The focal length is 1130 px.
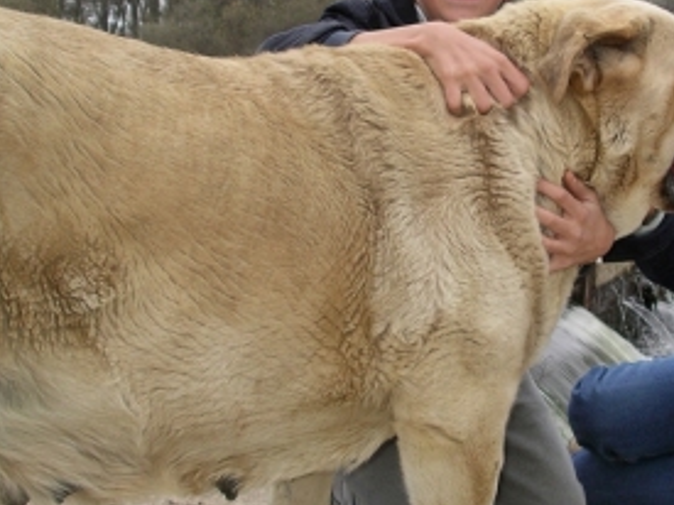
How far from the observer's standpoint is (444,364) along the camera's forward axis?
288cm

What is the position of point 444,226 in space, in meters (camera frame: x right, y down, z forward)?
(0.28, -0.07, 2.92)

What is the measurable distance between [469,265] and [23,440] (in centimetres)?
114

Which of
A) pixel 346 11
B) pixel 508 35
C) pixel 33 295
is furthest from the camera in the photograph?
pixel 346 11

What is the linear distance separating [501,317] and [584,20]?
2.97 feet

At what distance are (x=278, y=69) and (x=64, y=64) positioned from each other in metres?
0.63

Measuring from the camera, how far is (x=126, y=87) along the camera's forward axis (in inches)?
104

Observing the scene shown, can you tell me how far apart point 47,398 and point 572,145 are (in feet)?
5.27

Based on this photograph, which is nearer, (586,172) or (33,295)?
(33,295)

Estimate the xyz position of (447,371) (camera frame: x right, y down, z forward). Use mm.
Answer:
(283, 303, 2882)

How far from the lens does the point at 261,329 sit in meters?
2.72

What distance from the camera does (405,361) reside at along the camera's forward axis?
2878 millimetres

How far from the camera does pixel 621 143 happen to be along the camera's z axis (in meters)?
3.26

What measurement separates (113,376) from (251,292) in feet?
1.18

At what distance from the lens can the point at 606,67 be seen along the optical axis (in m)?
3.18

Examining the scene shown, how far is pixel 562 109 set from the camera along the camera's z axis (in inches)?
127

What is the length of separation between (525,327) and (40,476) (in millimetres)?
1265

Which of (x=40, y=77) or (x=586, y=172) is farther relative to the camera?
(x=586, y=172)

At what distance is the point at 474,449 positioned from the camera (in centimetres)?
293

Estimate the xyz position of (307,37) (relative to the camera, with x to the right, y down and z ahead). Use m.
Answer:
(-0.10, -0.77, 4.06)

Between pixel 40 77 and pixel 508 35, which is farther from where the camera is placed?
pixel 508 35

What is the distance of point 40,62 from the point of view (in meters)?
2.56

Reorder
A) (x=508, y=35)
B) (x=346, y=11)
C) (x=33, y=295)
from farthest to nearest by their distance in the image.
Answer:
(x=346, y=11) → (x=508, y=35) → (x=33, y=295)
